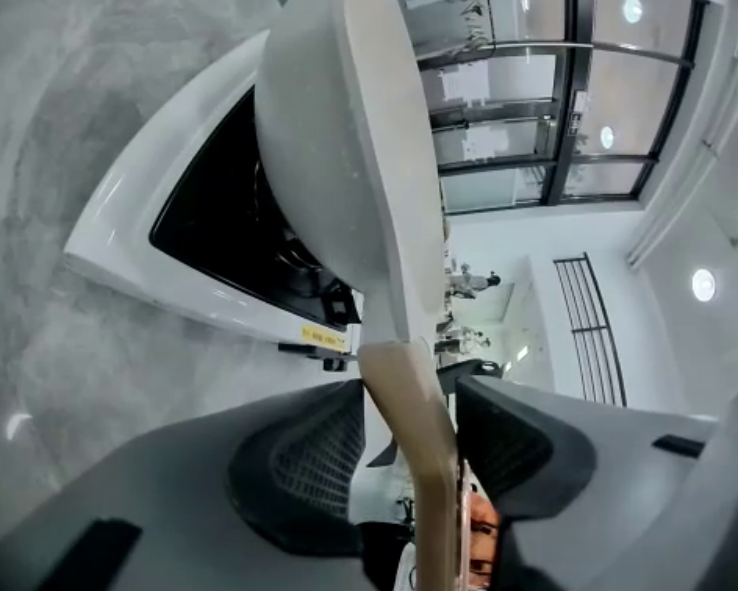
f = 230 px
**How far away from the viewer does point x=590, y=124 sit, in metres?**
Looking through the camera, point x=590, y=124 is about 1.599 metres away.

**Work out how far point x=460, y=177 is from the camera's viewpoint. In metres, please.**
Relative to the camera, point x=460, y=177 sits at a depth of 2.801 metres.

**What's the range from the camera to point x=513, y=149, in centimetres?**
The distance from the camera to point x=513, y=149 is 224.1 centimetres.

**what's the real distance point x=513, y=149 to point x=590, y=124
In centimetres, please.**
Between point x=513, y=149 and point x=590, y=124, the distance is 104.5 centimetres.

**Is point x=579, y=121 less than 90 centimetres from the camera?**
no

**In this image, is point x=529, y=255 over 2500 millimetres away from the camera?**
yes

